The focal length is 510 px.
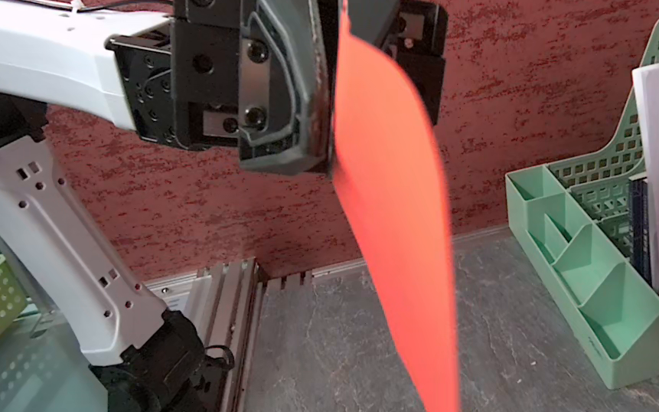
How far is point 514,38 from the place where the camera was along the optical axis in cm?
72.8

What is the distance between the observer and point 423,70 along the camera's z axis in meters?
0.208

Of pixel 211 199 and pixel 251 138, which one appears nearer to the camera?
pixel 251 138

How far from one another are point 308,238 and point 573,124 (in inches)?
18.62

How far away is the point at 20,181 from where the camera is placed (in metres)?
0.482

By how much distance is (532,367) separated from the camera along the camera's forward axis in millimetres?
562

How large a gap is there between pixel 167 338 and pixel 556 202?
0.499 m

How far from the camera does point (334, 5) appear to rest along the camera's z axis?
0.182 meters

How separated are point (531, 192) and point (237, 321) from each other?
0.458m

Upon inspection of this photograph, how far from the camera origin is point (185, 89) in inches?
8.09

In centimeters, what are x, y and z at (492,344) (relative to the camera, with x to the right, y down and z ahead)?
(20.2, 15.8, 60.8)

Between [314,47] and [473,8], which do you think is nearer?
[314,47]

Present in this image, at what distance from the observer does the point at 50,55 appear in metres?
0.354

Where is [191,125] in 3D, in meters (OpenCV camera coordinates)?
(-0.050, -0.029, 0.217)

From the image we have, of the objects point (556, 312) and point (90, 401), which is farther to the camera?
point (90, 401)

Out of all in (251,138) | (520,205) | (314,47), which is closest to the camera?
(314,47)

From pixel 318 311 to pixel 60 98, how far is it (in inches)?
17.91

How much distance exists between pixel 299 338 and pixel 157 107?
1.483 ft

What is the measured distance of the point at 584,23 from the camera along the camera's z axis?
714mm

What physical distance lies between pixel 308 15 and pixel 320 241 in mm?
730

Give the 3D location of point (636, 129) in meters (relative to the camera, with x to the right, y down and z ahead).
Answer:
(0.473, -0.111, 0.710)

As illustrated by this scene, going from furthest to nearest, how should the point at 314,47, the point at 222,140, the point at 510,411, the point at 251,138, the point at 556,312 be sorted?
the point at 556,312
the point at 510,411
the point at 222,140
the point at 251,138
the point at 314,47

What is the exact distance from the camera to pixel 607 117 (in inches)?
30.79
